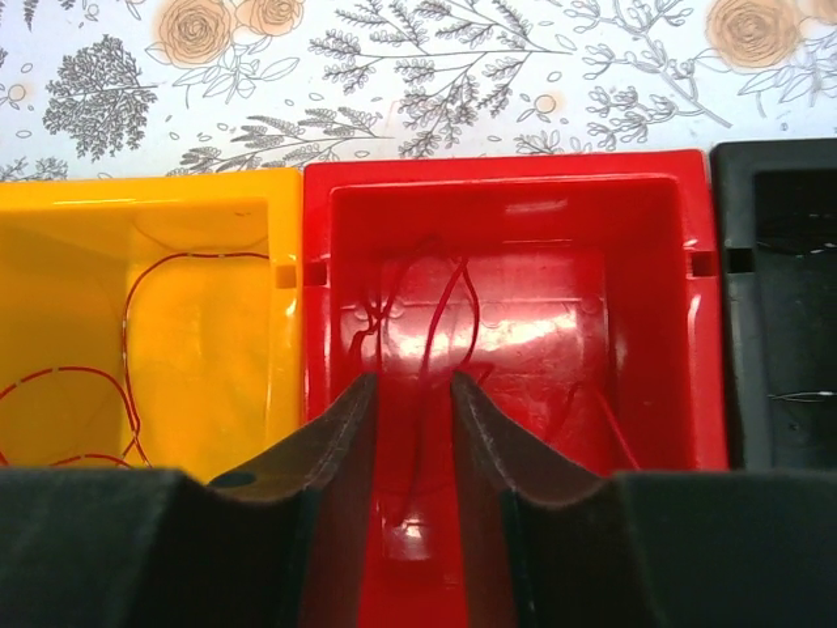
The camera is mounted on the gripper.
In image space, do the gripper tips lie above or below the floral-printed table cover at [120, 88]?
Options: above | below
below
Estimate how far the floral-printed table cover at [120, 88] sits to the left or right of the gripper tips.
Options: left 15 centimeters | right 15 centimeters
left 15 centimeters
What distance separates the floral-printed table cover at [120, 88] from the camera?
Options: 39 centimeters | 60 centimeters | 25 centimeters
25 centimeters
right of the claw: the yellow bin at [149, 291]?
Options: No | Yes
No
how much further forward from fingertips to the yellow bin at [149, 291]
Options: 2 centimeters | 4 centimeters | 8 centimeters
8 centimeters
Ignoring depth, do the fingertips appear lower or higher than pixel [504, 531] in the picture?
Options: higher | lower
higher
